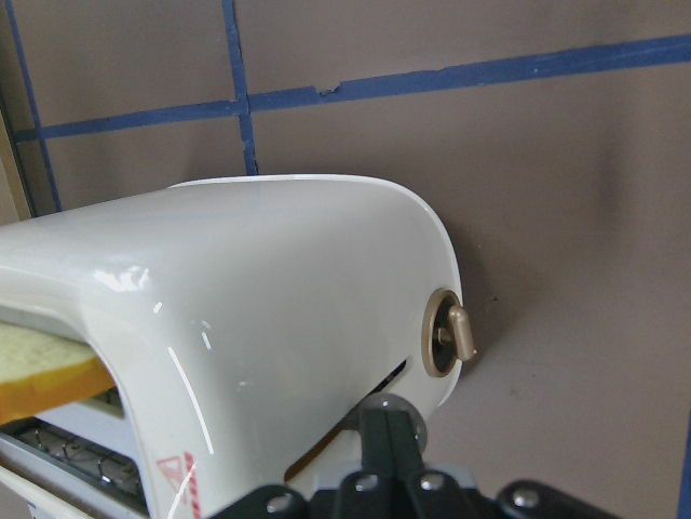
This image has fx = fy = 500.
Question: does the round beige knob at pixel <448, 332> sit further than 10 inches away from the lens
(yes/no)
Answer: No

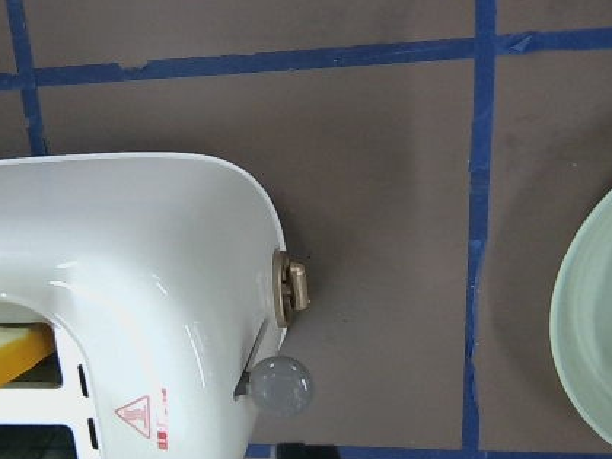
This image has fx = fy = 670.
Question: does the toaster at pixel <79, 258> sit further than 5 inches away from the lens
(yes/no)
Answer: Yes

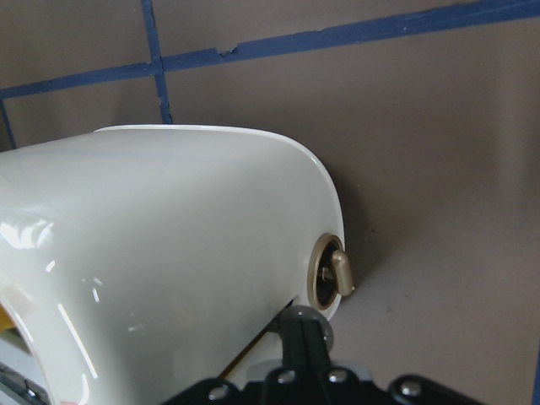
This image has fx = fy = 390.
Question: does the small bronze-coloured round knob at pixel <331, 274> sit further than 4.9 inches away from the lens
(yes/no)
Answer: Yes

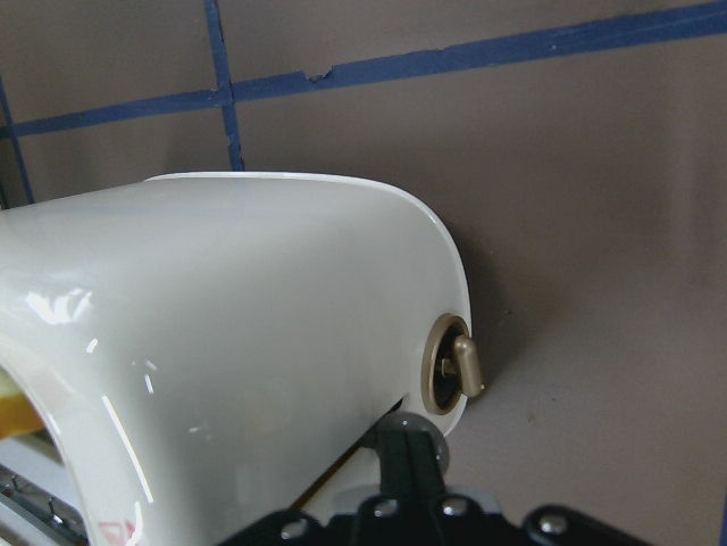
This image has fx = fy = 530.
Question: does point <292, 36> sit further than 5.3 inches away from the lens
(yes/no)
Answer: Yes

